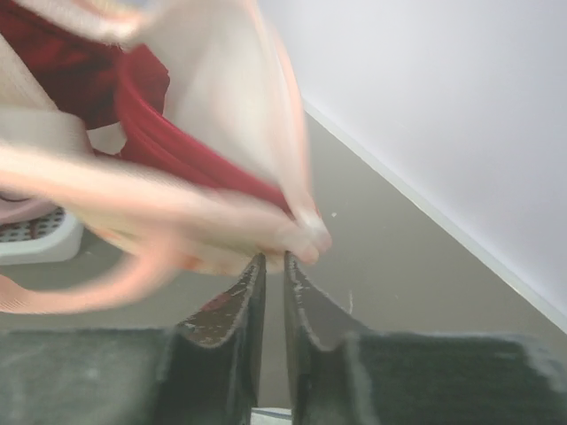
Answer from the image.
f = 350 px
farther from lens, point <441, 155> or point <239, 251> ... point <441, 155>
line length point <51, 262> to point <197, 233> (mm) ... 391
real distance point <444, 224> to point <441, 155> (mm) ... 108
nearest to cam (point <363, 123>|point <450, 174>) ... point <450, 174>
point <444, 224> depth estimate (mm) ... 536
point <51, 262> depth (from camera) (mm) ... 426
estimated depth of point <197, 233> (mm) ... 134
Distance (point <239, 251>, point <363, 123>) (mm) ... 498
